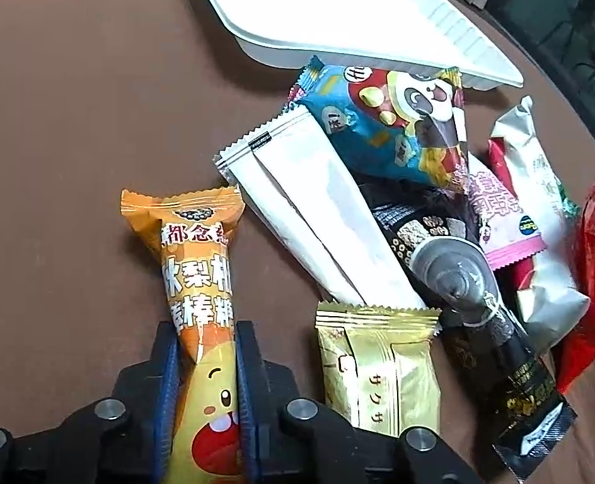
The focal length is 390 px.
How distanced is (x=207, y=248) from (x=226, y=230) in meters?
0.013

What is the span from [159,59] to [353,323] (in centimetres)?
21.5

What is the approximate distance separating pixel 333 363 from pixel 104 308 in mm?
95

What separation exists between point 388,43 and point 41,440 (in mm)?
391

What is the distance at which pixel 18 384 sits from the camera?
11.7 cm

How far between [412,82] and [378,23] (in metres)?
0.225

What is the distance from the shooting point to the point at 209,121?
0.705 ft

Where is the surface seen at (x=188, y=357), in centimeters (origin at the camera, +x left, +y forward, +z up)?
(2.8, 9.6, -3.1)

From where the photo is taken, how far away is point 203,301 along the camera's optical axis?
0.108 m

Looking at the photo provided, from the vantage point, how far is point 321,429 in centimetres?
7.1

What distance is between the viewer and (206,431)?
0.274ft

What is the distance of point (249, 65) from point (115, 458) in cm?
25.5

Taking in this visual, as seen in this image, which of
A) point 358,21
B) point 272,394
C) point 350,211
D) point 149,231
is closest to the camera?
point 272,394

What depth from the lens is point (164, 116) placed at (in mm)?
209

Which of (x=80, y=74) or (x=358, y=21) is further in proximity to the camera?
(x=358, y=21)

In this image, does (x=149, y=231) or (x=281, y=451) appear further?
(x=149, y=231)

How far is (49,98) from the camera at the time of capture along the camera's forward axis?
193 millimetres

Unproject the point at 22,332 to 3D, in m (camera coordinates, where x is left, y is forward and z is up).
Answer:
(0.111, 0.127, -0.039)

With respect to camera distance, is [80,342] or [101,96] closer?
[80,342]

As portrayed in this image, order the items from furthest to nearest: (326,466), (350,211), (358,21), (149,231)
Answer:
(358,21) → (350,211) → (149,231) → (326,466)

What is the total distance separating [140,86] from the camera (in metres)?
0.218

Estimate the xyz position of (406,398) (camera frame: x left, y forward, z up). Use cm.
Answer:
(-4.5, 13.8, -5.9)

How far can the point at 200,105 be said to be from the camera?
221 millimetres
